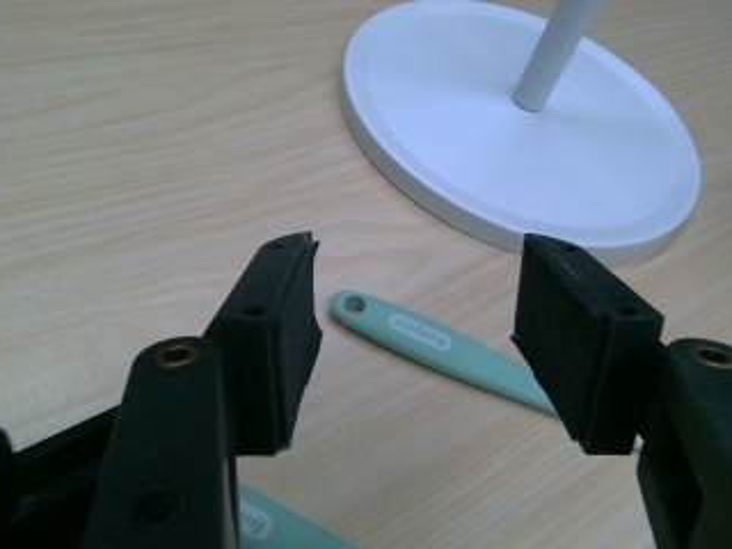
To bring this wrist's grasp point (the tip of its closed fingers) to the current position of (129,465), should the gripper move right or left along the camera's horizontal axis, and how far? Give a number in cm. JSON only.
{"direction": "left", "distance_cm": 4.1}

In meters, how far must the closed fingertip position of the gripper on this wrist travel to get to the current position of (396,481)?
0.08

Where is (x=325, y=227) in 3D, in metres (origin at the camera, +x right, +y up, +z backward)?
(-0.017, 0.020, -0.213)

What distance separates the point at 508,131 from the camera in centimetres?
25.8

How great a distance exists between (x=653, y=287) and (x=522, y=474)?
0.12m

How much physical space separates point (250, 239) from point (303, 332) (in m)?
0.12

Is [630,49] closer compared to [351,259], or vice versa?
[351,259]

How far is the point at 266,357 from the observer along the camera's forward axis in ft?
0.26

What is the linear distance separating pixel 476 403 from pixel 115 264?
0.14 meters

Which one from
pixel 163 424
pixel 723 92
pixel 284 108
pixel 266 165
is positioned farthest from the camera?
pixel 723 92

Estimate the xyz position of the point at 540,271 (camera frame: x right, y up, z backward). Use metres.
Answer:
(0.034, 0.001, -0.096)

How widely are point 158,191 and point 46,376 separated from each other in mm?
84

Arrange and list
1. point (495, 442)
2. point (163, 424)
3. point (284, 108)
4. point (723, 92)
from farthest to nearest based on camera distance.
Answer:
point (723, 92) > point (284, 108) > point (495, 442) > point (163, 424)

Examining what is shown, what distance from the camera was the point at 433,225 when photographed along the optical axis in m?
0.23

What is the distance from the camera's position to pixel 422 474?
0.16 meters

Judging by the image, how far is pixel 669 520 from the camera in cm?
6.6

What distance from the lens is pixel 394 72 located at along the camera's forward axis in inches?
10.54

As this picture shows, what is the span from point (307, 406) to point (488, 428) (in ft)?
0.21

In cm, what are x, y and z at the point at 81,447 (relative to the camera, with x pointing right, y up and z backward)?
(-4.0, -2.4, -7.0)

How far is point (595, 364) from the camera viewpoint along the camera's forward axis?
0.08 metres

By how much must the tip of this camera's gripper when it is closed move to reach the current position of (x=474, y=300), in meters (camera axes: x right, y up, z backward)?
(0.031, -0.009, -0.095)

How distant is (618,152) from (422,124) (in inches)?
4.49

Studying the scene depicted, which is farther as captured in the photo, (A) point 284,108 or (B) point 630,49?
(B) point 630,49

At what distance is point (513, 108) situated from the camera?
27.1 centimetres

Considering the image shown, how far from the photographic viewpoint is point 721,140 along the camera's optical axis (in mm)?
318

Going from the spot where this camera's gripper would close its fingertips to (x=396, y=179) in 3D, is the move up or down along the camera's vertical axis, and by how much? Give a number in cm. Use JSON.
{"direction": "up", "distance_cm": 4.6}

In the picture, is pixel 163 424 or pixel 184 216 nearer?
pixel 163 424
